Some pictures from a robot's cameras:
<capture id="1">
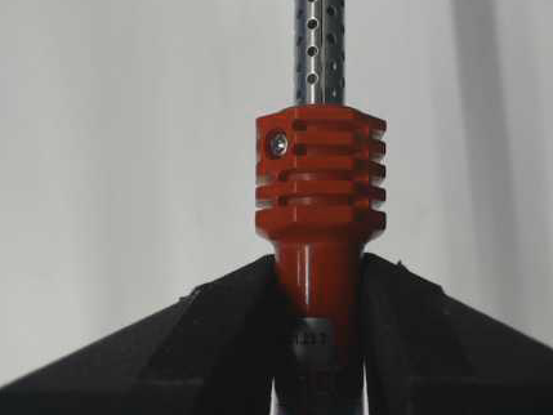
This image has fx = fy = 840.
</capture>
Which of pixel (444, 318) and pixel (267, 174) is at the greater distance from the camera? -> pixel (267, 174)
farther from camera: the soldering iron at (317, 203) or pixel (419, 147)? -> pixel (419, 147)
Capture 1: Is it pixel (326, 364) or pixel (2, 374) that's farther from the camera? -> pixel (2, 374)
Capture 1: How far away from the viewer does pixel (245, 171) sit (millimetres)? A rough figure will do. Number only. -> 241
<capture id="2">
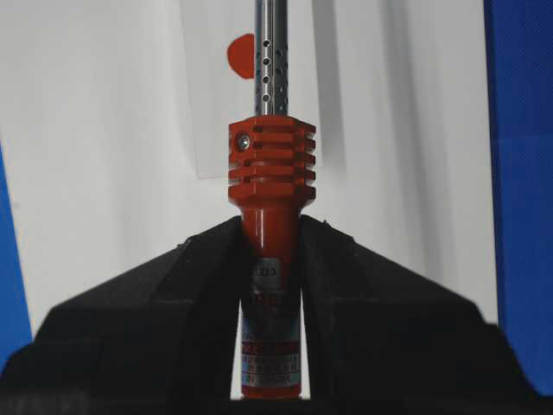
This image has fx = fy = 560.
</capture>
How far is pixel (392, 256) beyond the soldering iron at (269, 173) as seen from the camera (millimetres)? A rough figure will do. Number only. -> 120
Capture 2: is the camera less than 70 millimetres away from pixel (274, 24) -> No
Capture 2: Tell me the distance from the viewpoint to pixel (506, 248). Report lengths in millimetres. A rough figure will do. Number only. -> 271
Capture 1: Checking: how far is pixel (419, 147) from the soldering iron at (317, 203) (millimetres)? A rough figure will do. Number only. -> 104
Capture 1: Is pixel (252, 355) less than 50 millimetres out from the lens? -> No
